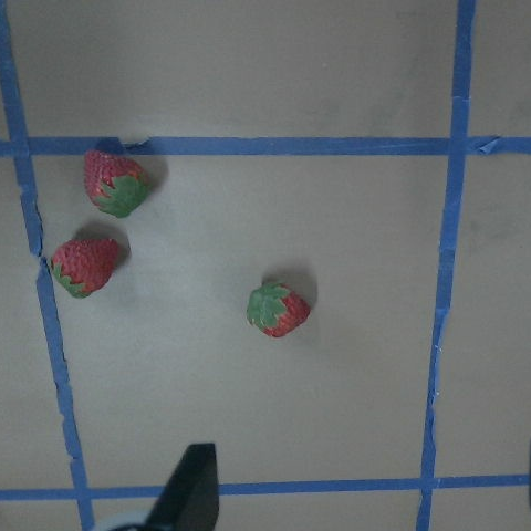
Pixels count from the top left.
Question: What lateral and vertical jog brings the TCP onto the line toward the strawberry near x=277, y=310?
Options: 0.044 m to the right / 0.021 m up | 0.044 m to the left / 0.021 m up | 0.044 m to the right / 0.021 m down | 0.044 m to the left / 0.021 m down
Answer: 0.044 m to the left / 0.021 m up

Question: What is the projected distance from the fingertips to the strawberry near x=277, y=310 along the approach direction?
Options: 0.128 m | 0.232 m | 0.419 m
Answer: 0.128 m

